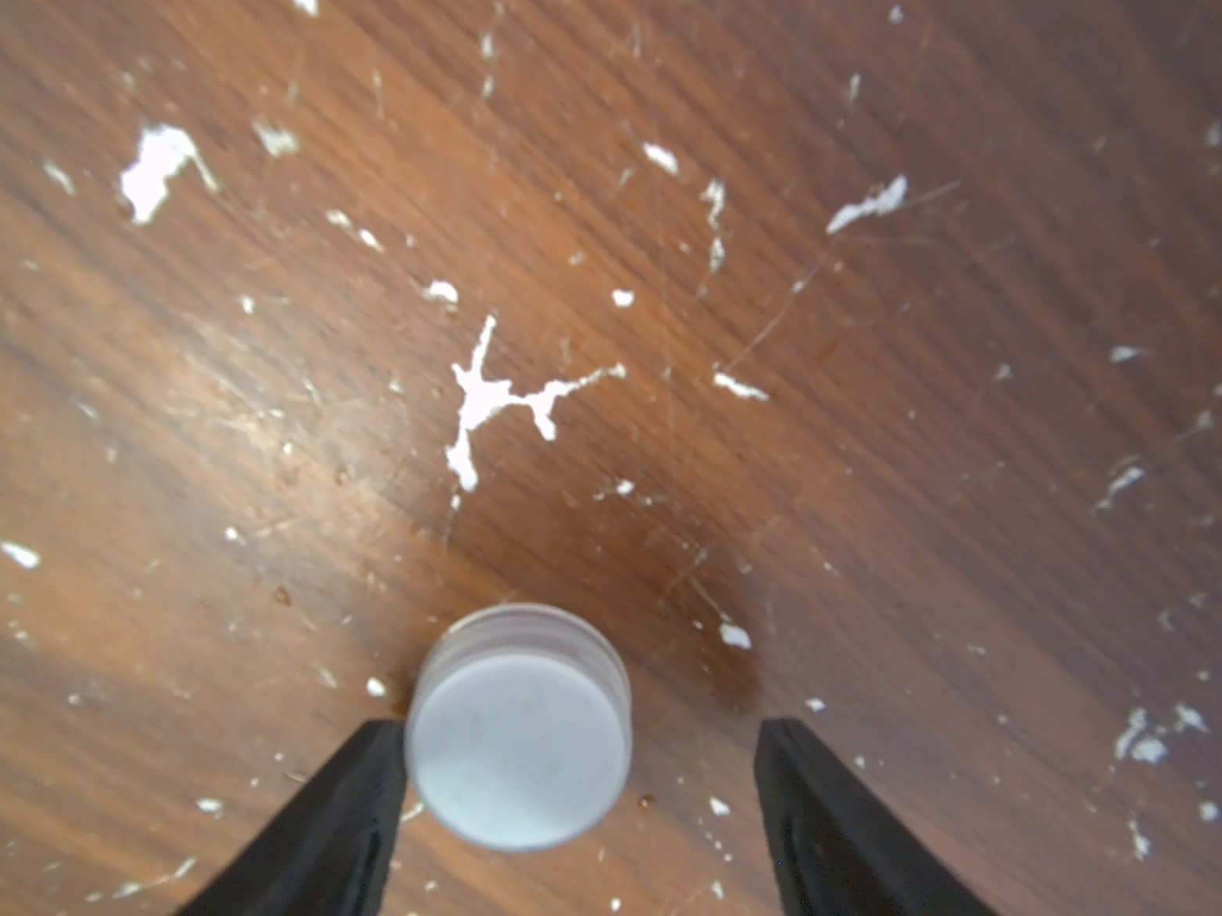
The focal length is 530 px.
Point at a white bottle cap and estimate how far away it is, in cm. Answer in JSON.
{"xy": [519, 721], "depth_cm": 8.9}
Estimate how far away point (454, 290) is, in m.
0.09
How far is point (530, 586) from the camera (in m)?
0.10
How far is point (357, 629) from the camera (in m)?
0.10
